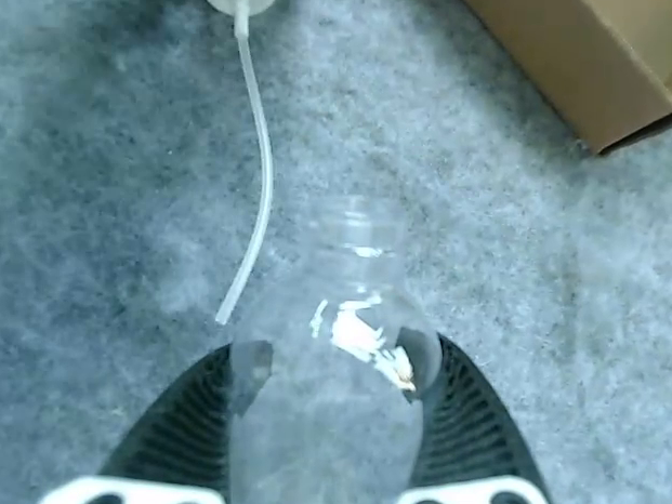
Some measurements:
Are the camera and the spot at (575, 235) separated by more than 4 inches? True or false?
true
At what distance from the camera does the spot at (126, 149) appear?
around 5.9 inches
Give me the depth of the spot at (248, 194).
around 6.1 inches
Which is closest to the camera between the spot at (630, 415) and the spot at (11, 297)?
the spot at (11, 297)
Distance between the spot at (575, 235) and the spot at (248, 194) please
around 4.5 inches
